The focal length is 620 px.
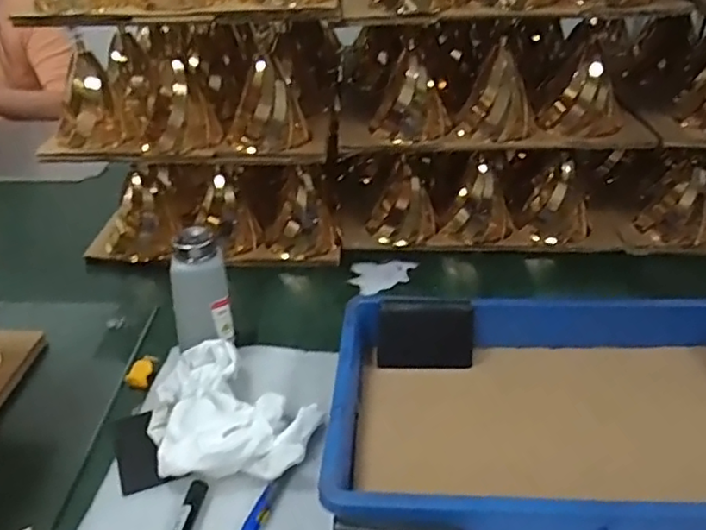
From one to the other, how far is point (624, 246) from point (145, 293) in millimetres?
592

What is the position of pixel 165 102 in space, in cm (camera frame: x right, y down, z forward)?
(-20.5, -17.7, 67.8)

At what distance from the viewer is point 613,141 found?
0.681m

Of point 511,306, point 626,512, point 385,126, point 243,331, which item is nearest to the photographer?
point 626,512

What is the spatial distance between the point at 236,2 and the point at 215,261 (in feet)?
0.834

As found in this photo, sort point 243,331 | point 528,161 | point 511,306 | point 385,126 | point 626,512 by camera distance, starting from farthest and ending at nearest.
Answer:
point 528,161 > point 385,126 > point 243,331 > point 511,306 > point 626,512

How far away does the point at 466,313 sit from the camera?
573 mm

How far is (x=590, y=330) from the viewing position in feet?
1.891

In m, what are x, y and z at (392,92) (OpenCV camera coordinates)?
(0.044, -0.193, 0.696)

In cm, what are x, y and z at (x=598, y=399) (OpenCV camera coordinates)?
(20.4, 11.1, 51.5)

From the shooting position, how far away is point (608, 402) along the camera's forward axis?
511 millimetres

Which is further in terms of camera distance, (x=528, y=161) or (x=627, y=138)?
(x=528, y=161)

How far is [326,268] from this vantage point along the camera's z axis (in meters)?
0.754

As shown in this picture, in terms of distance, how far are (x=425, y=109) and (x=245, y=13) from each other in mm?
225

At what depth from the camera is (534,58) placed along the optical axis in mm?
854

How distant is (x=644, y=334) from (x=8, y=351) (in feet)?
1.954

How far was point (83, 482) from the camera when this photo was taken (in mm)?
490

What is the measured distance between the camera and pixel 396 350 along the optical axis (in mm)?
574

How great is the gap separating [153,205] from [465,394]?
1.410ft

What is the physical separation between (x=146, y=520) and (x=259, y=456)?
0.306 ft

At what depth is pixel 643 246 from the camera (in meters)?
0.771

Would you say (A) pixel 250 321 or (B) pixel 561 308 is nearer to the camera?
(B) pixel 561 308

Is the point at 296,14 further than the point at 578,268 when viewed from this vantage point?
No
